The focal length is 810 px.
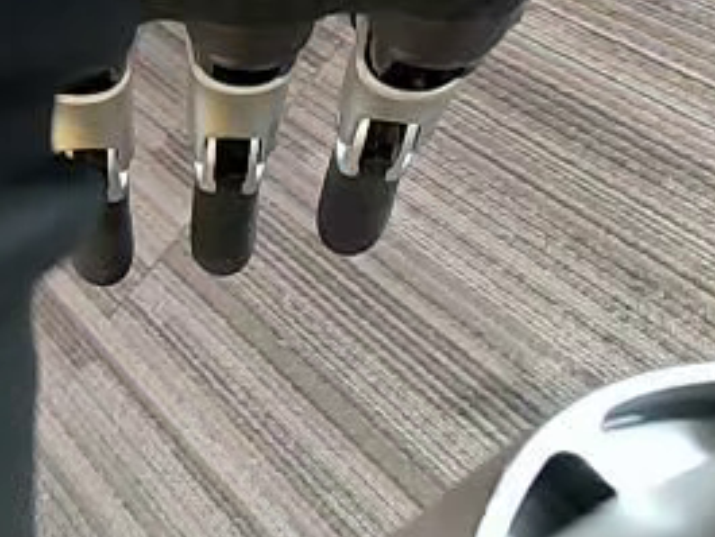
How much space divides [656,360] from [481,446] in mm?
117

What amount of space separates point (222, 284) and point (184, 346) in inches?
2.43

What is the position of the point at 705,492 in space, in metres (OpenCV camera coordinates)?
(0.032, 0.021, 0.086)

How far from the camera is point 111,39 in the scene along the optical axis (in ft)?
0.20

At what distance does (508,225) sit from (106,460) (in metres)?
0.37

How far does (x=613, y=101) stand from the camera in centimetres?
63.7

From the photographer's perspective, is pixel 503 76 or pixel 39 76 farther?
pixel 503 76

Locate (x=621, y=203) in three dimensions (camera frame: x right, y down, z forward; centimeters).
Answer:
(16.9, -4.1, 60.7)

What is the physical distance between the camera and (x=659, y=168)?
0.61m

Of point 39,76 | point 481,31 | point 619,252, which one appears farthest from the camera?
point 619,252

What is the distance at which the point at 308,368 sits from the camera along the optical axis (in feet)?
2.08

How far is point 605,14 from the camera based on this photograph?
0.66 m

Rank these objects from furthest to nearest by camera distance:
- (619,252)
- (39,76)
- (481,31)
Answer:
(619,252)
(481,31)
(39,76)

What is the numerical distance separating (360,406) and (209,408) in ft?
0.41

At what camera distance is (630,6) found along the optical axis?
0.66m

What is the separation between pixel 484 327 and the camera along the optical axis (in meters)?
0.60

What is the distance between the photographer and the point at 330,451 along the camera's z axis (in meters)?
0.60

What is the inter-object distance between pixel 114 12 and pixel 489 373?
54.9 centimetres

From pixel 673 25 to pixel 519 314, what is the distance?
225 millimetres

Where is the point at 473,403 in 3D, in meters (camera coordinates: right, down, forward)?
(0.076, 0.093, 0.587)

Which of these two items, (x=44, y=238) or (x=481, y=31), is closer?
(x=44, y=238)

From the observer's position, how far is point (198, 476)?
630 mm

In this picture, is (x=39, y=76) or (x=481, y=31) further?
(x=481, y=31)
